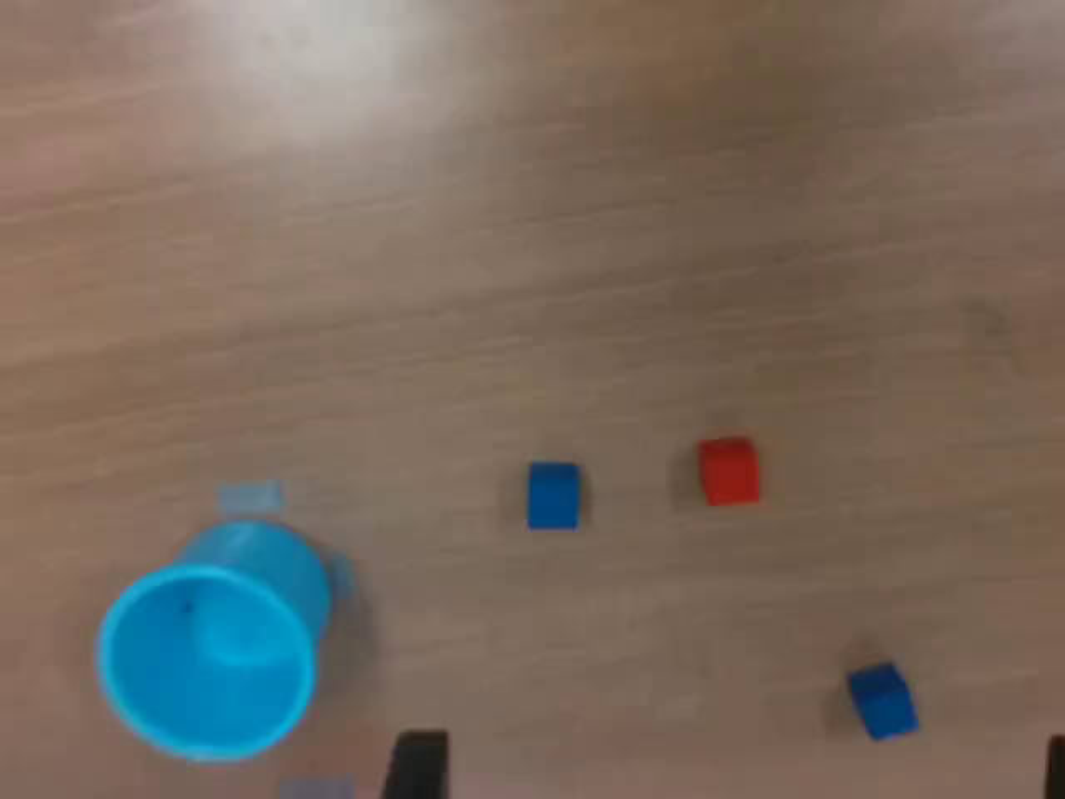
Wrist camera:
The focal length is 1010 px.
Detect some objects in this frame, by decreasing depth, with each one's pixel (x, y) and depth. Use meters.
1. blue cup: [210, 655], 0.541 m
2. blue cube: [882, 699], 0.524 m
3. blue cube: [553, 488], 0.497 m
4. red cube: [729, 468], 0.492 m

